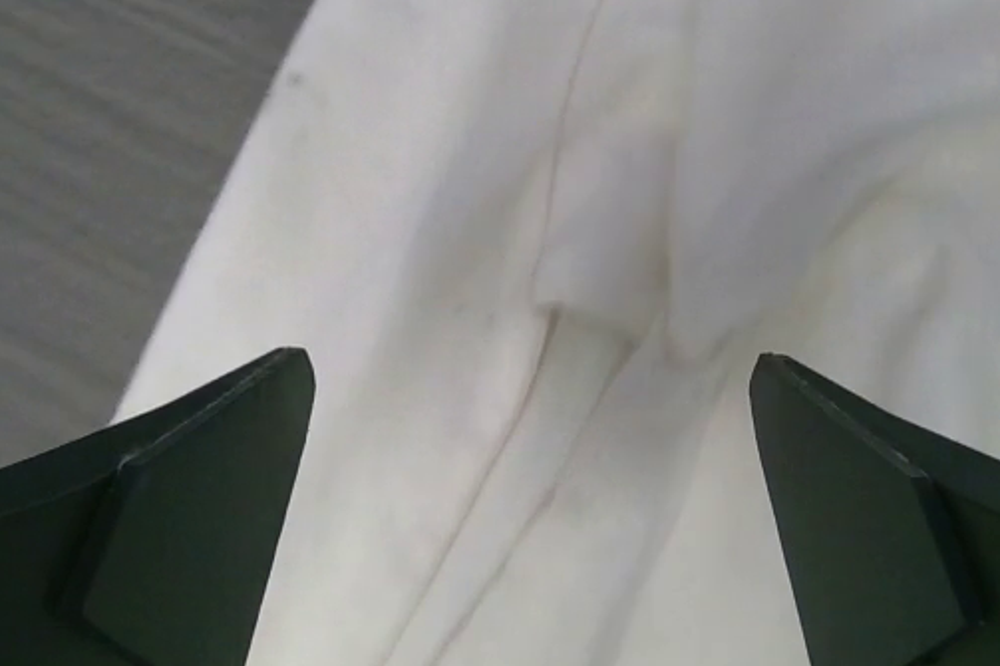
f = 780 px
How far are the gripper fingertips from the white cloth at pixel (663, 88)?
1. 30 in 2. 3 in 3. 7 in 4. 14 in
2
